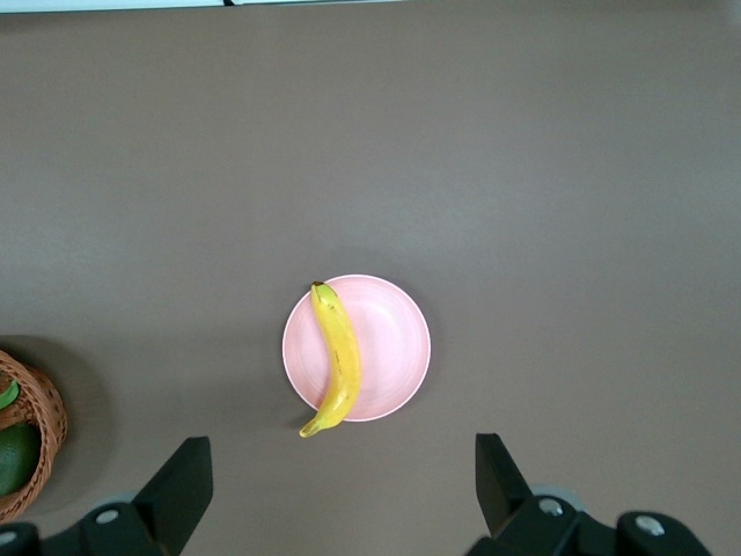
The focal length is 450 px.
Ignoring sideways offset, the banana is ahead of the fingertips along the gripper's axis by 405 millimeters.
The distance from the fingertips to the pink plate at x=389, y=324 is 450 millimeters.
